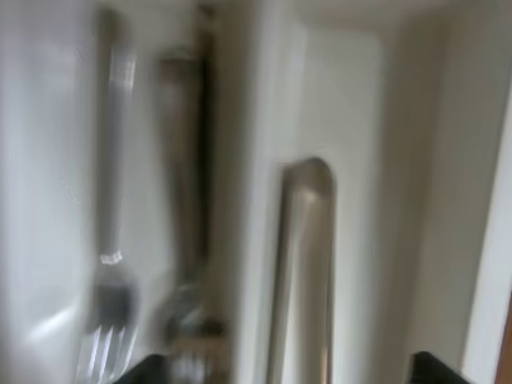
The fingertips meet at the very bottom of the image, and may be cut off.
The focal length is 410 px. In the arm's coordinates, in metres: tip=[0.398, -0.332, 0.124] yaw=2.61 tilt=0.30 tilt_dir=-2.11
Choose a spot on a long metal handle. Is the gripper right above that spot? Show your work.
Long metal handle: at (304, 304)
Spot straight below the gripper: (290, 257)
Offset right in the image: about 0.009 m
Offset up in the image: about -0.026 m
Image right, in the arm's axes = (cos(yaw), sin(yaw)) = (cos(2.61), sin(2.61)) = (-0.862, 0.507)
Image up, in the arm's axes = (-sin(yaw), cos(yaw)) = (-0.507, -0.862)
Move = offset right * image right + offset up * image up = 0.009 * (-0.862, 0.507) + (-0.026) * (-0.507, -0.862) = (0.005, 0.027) m
New position = tip + move = (0.398, -0.332) + (0.005, 0.027) = (0.403, -0.305) m
Distance to move = sqrt(0.005^2 + 0.027^2) = 0.027 m
Lined up (within 0.02 m)? 0.027 >= 0.02, so no
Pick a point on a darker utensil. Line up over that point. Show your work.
Darker utensil: at (197, 241)
Spot straight below the gripper: (290, 257)
Offset right in the image: about -0.048 m
Offset up in the image: about 0.009 m
Image right, in the arm's axes = (cos(yaw), sin(yaw)) = (cos(2.61), sin(2.61)) = (-0.862, 0.507)
Image up, in the arm's axes = (-sin(yaw), cos(yaw)) = (-0.507, -0.862)
Move = offset right * image right + offset up * image up = -0.048 * (-0.862, 0.507) + 0.009 * (-0.507, -0.862) = (0.037, -0.032) m
New position = tip + move = (0.398, -0.332) + (0.037, -0.032) = (0.435, -0.364) m
Distance to move = sqrt(0.037^2 + (-0.032)^2) = 0.049 m
Lined up to begin with (within 0.02 m)? 0.049 >= 0.02, so no
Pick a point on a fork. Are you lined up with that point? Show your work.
Fork: at (109, 292)
Spot straight below the gripper: (290, 257)
Offset right in the image: about -0.095 m
Offset up in the image: about -0.019 m
Image right, in the arm's axes = (cos(yaw), sin(yaw)) = (cos(2.61), sin(2.61)) = (-0.862, 0.507)
Image up, in the arm's axes = (-sin(yaw), cos(yaw)) = (-0.507, -0.862)
Move = offset right * image right + offset up * image up = -0.095 * (-0.862, 0.507) + (-0.019) * (-0.507, -0.862) = (0.092, -0.032) m
New position = tip + move = (0.398, -0.332) + (0.092, -0.032) = (0.490, -0.364) m
Distance to move = sqrt(0.092^2 + (-0.032)^2) = 0.097 m
Lined up (within 0.02 m)? 0.097 >= 0.02, so no
